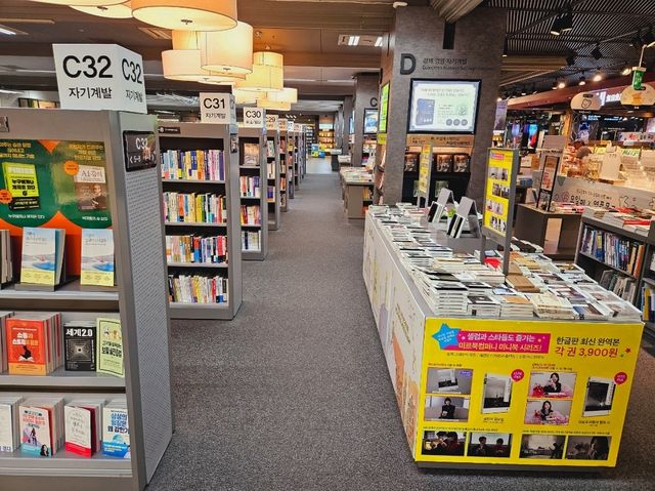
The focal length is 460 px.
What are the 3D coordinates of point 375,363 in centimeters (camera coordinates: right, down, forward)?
(40, 99, 385)

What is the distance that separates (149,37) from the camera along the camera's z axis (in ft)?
29.3

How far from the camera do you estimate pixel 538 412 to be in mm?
2541

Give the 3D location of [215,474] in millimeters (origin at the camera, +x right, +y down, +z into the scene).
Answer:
(-624, 1270, 2557)

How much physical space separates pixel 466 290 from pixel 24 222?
7.56ft

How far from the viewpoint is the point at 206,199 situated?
15.4 feet

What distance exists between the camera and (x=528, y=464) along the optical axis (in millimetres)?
2586

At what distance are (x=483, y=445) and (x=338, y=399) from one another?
3.56ft

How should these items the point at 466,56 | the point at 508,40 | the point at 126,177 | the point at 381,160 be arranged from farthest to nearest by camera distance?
the point at 508,40 → the point at 381,160 → the point at 466,56 → the point at 126,177

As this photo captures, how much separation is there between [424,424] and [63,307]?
2013 mm

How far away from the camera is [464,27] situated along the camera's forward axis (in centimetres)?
576

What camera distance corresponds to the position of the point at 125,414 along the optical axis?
2.28 m

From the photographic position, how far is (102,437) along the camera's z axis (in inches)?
92.4

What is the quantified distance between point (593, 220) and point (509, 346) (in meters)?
3.77

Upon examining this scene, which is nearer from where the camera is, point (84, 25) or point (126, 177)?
point (126, 177)

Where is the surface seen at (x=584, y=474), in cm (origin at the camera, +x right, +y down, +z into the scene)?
(147, 131, 263)

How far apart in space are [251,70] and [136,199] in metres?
3.79

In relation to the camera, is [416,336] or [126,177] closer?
[126,177]

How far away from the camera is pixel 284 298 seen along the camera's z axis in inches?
212

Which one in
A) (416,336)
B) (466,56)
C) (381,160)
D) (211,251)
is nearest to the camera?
(416,336)

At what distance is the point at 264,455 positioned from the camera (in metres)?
2.71

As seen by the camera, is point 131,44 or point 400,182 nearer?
point 400,182

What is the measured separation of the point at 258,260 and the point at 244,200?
0.96 m
